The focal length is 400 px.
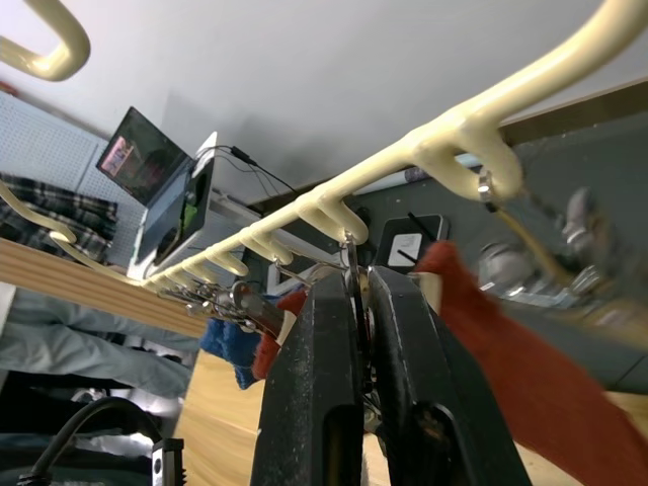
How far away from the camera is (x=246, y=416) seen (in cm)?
51.2

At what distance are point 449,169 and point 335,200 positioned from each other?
0.035 metres

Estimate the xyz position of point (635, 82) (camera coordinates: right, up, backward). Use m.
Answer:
(0.679, 0.346, -0.847)

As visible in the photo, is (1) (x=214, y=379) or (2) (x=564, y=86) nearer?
(2) (x=564, y=86)

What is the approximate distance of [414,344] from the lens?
68 millimetres

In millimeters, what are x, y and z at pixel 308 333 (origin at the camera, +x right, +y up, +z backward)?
(-3, -17, -72)

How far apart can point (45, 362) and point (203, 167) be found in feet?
2.827

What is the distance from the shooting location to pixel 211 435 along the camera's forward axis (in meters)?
0.557

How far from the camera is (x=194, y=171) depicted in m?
1.153

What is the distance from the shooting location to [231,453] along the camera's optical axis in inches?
19.93

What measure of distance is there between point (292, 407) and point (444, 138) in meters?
0.061

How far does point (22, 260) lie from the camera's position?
44.2 centimetres

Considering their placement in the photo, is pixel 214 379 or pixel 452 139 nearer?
pixel 452 139

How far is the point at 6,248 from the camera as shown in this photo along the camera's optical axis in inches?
17.02

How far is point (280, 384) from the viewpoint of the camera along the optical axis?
0.066 meters

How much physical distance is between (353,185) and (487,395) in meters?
0.063

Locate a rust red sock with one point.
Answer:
[511, 344]
